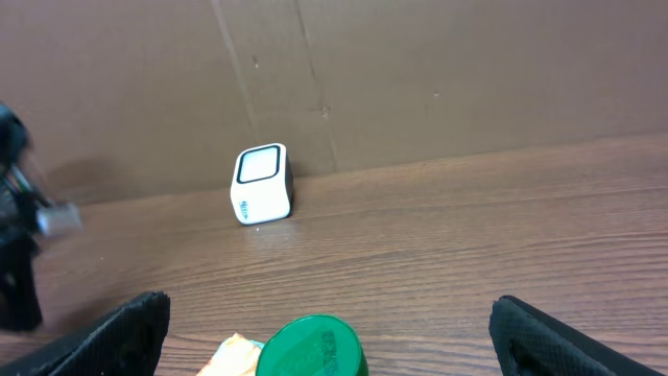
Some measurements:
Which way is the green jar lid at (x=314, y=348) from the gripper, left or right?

Left.

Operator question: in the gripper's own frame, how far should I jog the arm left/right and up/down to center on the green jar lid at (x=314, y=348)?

1.0 cm to the left, then 10.4 cm down.

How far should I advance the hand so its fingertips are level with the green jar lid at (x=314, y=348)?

About 7.5 cm.

